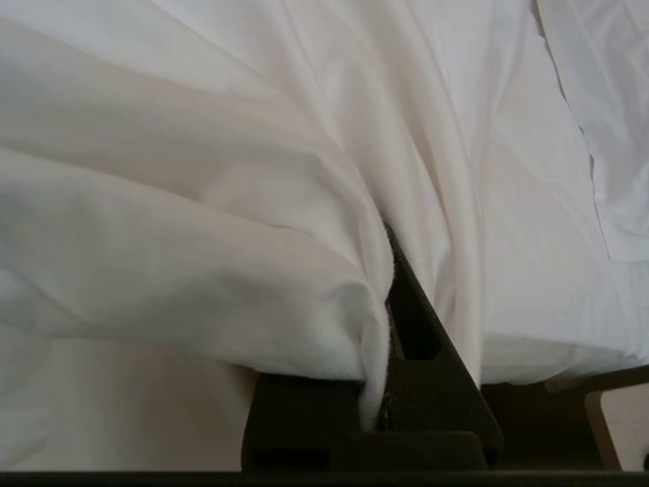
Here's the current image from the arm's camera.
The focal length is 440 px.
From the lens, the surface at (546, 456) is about 0.694 metres away.
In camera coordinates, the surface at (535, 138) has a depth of 0.481 metres.
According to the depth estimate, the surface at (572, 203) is 0.469 metres from the camera.
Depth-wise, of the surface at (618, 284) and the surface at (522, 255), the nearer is the surface at (522, 255).
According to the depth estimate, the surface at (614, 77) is 0.533 metres from the camera.
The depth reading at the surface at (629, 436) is 0.496 metres.
